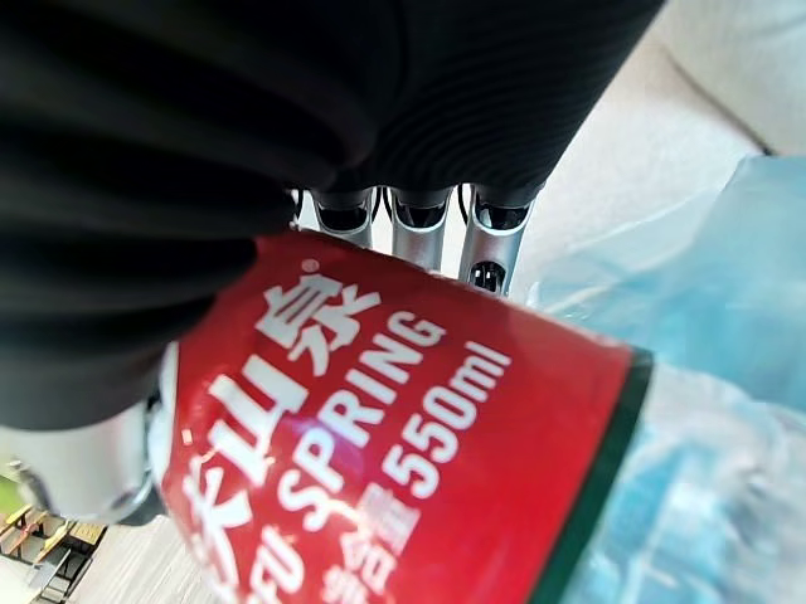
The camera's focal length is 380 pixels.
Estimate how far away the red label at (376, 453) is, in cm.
6.5
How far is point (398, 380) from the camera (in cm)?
6.9
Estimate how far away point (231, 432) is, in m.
0.068
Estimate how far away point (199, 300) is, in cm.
6.5
